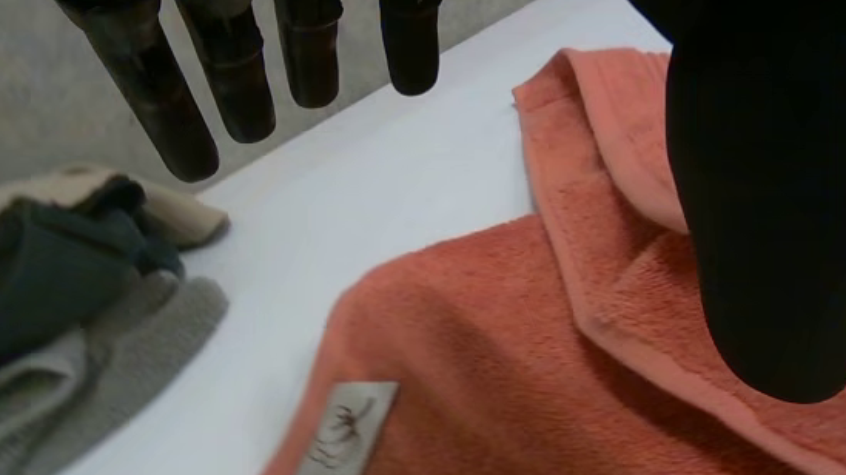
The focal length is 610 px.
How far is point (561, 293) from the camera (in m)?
0.252
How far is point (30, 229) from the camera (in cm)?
30.0
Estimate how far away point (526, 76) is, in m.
0.536
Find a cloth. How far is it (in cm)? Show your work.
Pixel: (33, 415)
Endpoints: (40, 352), (99, 440)
Apparent span = sqrt((99 - 40)^2 + (440 - 352)^2) = 106 px
Actual span: about 5.5 cm
Depth = focal length * actual span / apparent span = 610 * 5.5 / 106 = 31.7 cm
